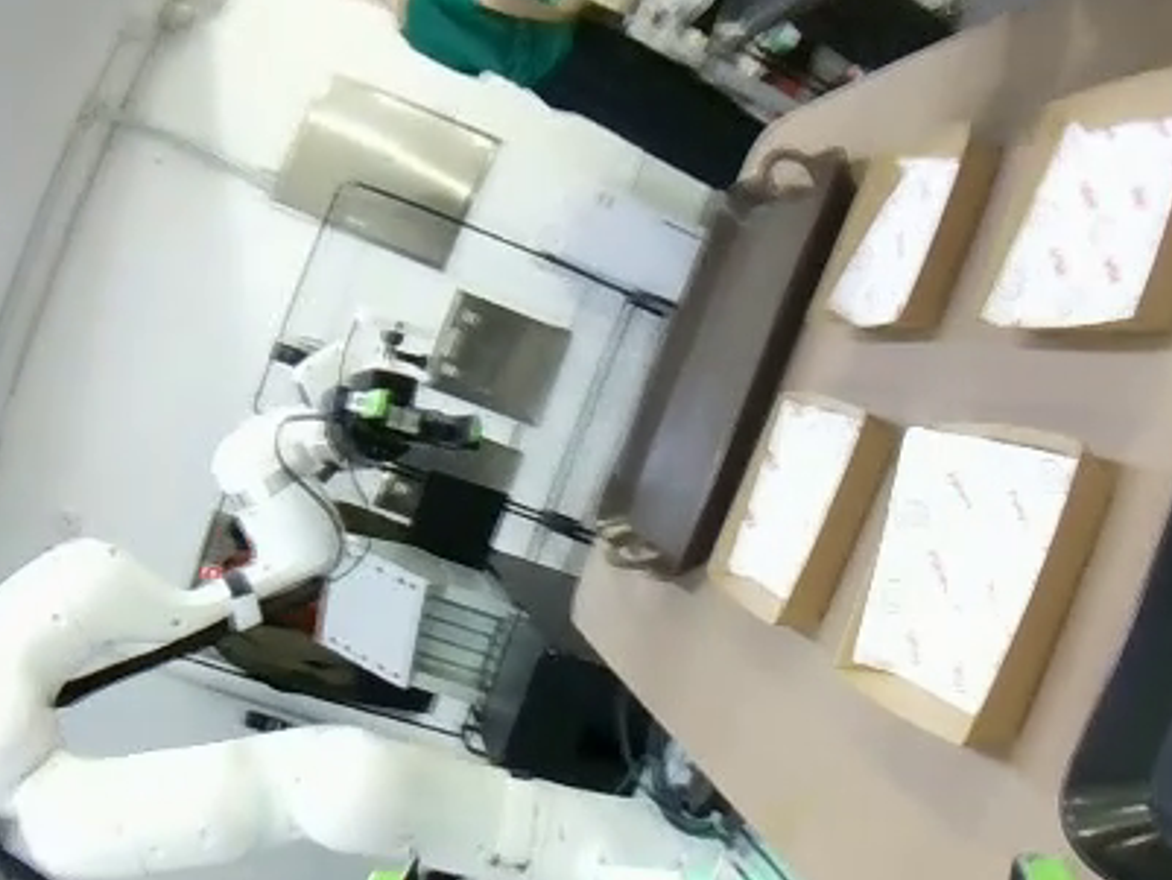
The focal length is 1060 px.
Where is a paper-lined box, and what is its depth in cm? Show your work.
Position in the image: (822, 457)
Edge pixels: (756, 613), (845, 406)
Apparent span = sqrt((845 - 756)**2 + (613 - 406)**2) = 225 px
True span ~ 14.6 cm
Distance from the camera = focal length * true span / apparent span = 1060 * 14.6 / 225 = 68.8 cm
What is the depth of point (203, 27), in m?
3.658
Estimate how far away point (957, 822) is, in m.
0.480
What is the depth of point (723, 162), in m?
2.782
